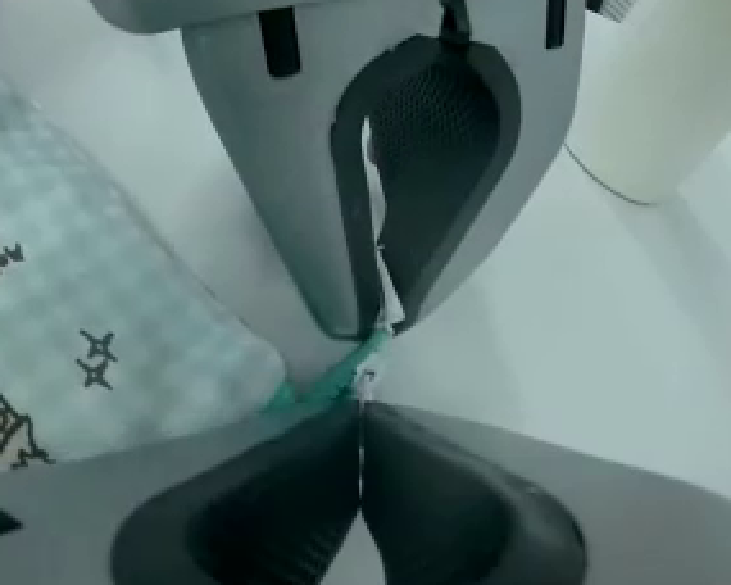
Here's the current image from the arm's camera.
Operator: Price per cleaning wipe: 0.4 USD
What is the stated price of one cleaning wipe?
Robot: 0.4 USD
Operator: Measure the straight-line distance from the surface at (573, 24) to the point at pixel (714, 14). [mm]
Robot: 121 millimeters
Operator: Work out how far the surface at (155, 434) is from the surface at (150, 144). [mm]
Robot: 131 millimeters
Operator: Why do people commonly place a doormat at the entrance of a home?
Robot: A doormat allows people to wipe dirt and moisture from their shoes before entering.
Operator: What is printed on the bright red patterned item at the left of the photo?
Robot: The patterned item at the left is pale green rather than bright red, and it bears dark star-like line drawings.
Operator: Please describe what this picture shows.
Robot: Grey gripper jaws with black pads hold a thin white and green item above a white surface, with a pale green patterned item to the left and a pale cylindrical object at the upper right.
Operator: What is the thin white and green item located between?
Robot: Between the gripper's black pads
